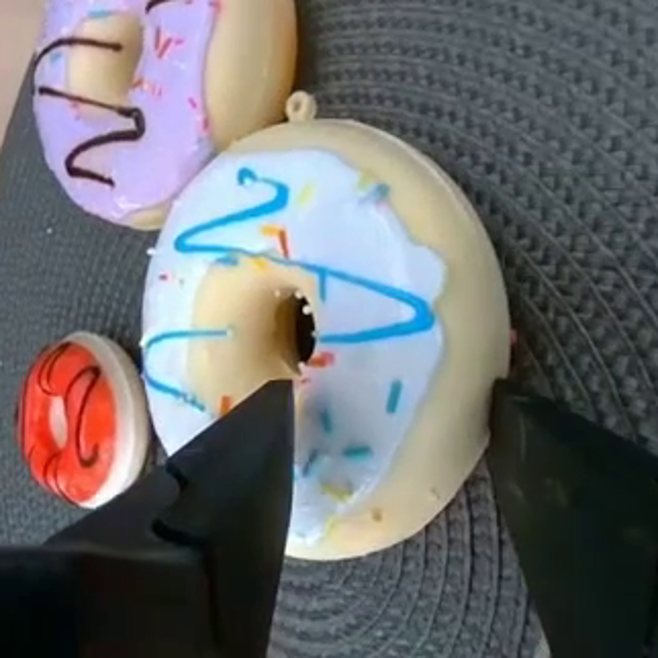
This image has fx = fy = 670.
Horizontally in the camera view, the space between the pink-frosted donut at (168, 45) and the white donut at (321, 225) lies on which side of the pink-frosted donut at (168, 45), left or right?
Right
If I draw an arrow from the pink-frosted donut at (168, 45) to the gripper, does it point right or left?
Right
